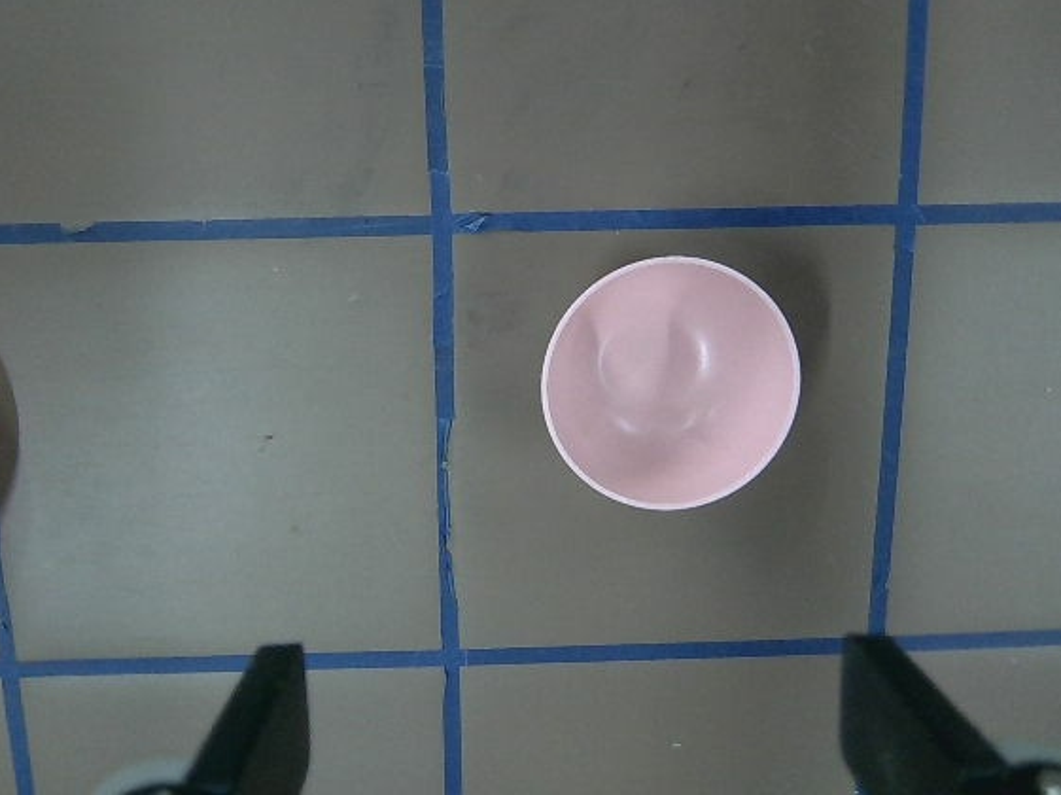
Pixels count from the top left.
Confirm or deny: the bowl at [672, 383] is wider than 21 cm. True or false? false
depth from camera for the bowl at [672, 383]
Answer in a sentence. The estimated depth of the bowl at [672, 383] from the camera is 45 cm.
